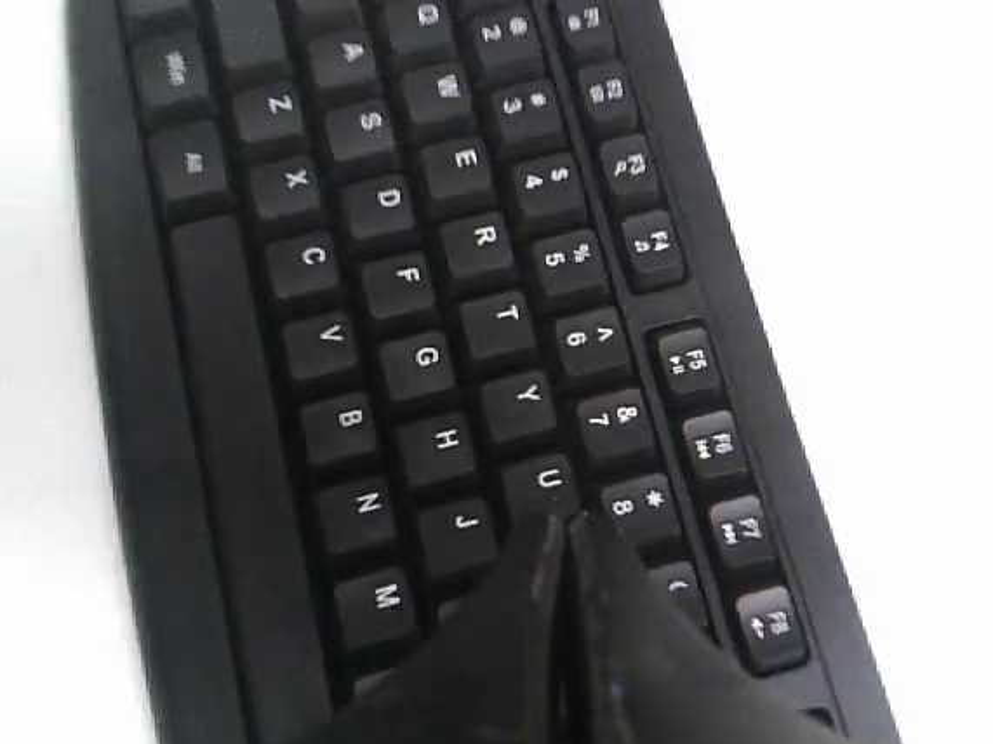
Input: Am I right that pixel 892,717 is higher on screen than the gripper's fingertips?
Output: no
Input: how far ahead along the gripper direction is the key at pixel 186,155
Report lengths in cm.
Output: around 10.0 cm
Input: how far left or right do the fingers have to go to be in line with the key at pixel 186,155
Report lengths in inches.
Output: left 3.3 in
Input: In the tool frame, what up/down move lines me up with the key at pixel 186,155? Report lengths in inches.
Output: up 2.1 in
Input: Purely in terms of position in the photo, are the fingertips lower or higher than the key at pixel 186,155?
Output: lower
